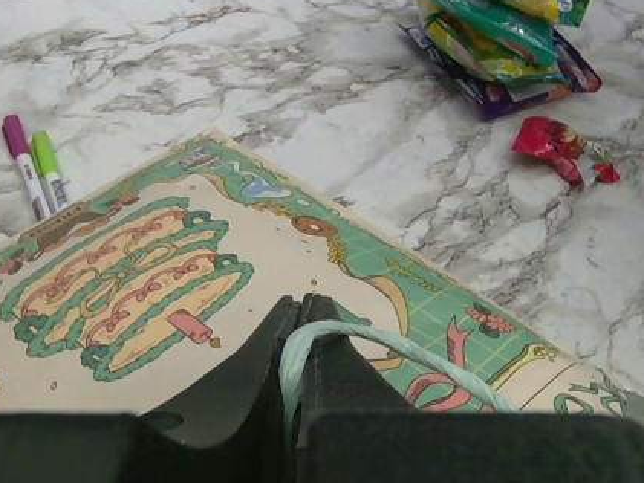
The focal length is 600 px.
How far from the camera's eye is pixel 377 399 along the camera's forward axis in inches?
3.25

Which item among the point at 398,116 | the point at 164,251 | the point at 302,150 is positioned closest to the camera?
the point at 164,251

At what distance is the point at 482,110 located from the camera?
0.553 meters

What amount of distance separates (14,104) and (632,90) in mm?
595

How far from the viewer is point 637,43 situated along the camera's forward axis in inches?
26.80

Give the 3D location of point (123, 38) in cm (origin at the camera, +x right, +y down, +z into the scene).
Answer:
(-17.9, -18.2, 53.6)

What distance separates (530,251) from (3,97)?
1.432ft

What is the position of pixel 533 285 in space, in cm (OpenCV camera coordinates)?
(16.2, 3.3, 45.7)

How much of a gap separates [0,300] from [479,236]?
0.341 meters

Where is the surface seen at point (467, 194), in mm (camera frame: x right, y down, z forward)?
(122, -39, 500)

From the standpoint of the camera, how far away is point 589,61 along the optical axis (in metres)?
0.644

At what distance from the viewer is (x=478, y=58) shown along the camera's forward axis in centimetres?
52.3

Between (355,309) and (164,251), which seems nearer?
(355,309)

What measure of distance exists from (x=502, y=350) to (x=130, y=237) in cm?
17.1

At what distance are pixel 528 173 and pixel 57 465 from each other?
0.537m

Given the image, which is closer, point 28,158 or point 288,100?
point 28,158

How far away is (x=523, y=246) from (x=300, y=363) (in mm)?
412

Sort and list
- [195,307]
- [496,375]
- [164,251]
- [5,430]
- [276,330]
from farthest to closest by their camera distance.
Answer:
[164,251]
[195,307]
[496,375]
[276,330]
[5,430]

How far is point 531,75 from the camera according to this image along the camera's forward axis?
526mm

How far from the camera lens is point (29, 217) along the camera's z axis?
1.366 ft

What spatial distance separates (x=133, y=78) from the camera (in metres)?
0.511

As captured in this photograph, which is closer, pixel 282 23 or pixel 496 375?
pixel 496 375

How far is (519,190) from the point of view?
0.512 meters
